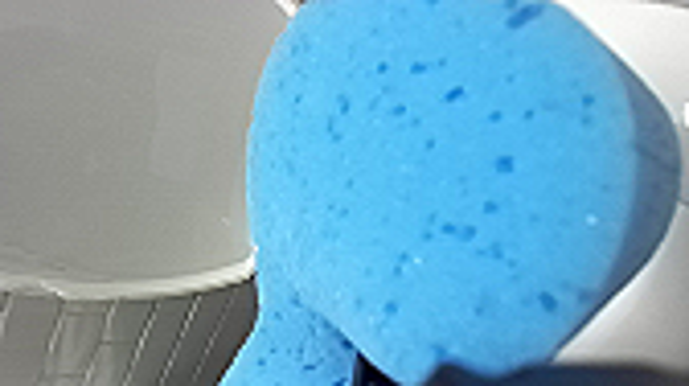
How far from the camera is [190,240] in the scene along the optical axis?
1.311ft

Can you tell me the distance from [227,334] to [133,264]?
0.578 meters

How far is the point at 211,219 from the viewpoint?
40.7cm

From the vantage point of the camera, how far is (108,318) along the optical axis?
0.692 meters

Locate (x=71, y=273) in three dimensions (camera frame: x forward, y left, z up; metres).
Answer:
(0.347, 0.257, -0.075)

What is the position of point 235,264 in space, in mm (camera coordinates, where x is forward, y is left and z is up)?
(418, 116, -80)

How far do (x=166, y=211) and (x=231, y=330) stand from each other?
59.0cm

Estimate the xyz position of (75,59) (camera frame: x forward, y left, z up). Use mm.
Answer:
(313, 228, 120)

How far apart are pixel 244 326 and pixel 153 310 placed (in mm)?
234

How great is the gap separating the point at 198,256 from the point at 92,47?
22.7cm

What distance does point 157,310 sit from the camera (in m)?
0.743

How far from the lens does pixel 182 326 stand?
79.7 centimetres

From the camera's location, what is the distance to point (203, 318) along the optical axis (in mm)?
819

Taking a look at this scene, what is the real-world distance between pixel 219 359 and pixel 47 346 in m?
0.372

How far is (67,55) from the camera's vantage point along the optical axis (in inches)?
12.26

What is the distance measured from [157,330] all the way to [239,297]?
0.597ft

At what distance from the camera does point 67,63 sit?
312 millimetres

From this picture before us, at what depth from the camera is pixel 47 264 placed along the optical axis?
338 mm
